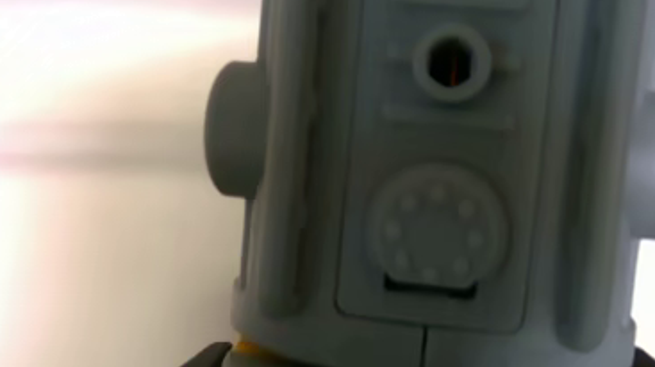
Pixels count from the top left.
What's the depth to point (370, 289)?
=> 6.7 cm.
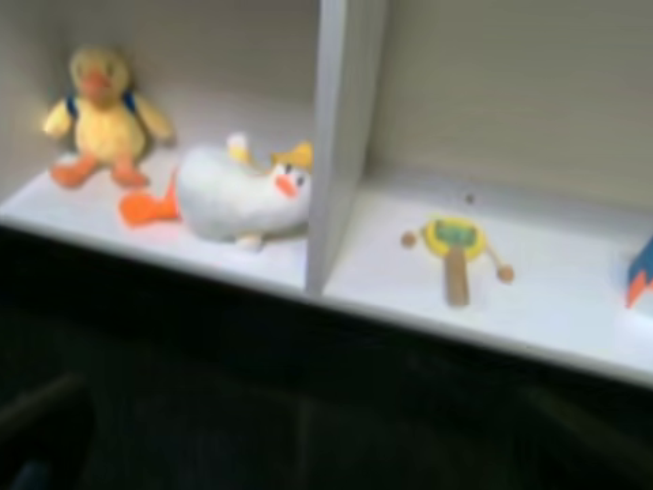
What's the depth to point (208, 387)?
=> 38.6 cm.
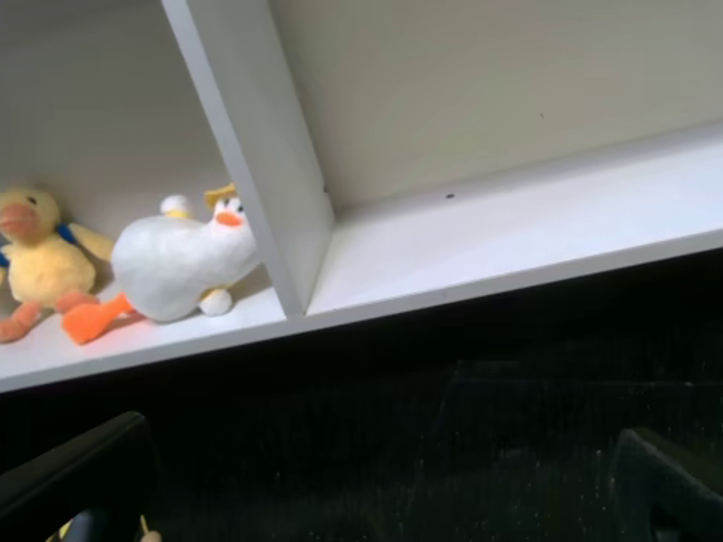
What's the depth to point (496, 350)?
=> 37.2 cm.
